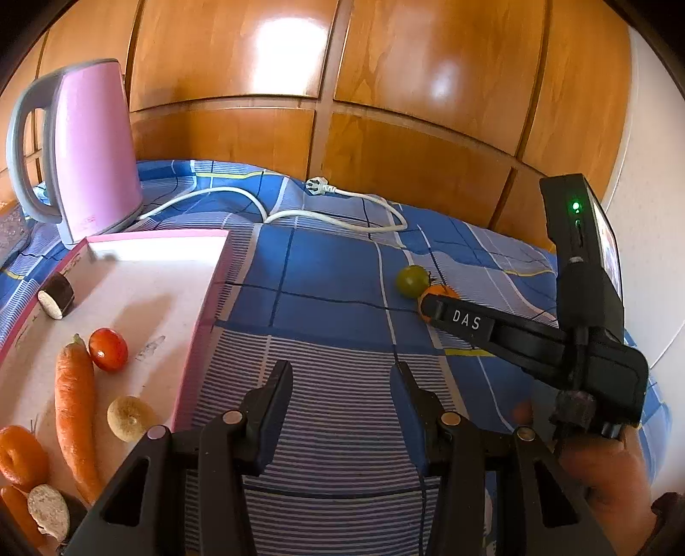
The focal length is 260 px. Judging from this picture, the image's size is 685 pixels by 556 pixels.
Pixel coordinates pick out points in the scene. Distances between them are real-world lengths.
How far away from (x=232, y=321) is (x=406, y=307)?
153mm

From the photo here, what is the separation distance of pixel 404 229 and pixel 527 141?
0.364 meters

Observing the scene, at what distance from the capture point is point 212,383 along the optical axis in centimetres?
14.2

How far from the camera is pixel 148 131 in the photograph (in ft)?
1.029

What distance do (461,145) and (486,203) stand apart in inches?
5.46

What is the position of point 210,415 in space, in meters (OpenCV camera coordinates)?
(-0.074, 0.067, 0.126)

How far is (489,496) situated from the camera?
0.107 m

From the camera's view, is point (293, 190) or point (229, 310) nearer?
point (229, 310)

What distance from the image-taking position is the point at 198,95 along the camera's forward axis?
293mm

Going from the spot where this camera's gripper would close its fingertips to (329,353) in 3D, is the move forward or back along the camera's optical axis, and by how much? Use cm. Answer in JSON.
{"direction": "forward", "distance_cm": 5.2}

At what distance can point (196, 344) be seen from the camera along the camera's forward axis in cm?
13.1

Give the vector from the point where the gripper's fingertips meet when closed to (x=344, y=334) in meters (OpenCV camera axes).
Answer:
(0.003, -0.007, 0.069)

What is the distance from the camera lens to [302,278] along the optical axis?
0.782 feet

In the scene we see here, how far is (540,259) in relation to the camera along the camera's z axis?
0.402m

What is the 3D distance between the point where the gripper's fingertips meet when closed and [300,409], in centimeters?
4.1

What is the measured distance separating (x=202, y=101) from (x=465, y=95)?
17.75 inches

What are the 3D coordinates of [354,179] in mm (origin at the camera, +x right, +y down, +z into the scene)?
(24, -207, 426)

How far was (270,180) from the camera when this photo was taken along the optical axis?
1.242 ft

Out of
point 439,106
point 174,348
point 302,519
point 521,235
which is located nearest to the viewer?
point 302,519

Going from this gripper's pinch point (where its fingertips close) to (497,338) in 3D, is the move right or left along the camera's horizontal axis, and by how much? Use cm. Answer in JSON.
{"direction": "right", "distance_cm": 6.8}

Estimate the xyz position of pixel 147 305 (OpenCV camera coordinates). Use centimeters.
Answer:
(-15.6, 0.6, 17.0)

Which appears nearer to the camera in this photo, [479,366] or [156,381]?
[156,381]

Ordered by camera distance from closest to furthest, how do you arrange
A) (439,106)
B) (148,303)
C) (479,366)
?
(148,303) < (479,366) < (439,106)

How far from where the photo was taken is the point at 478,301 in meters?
0.270

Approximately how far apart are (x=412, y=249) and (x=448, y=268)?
0.174 feet

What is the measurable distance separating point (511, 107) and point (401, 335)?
0.492 metres

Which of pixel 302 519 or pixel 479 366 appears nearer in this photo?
pixel 302 519
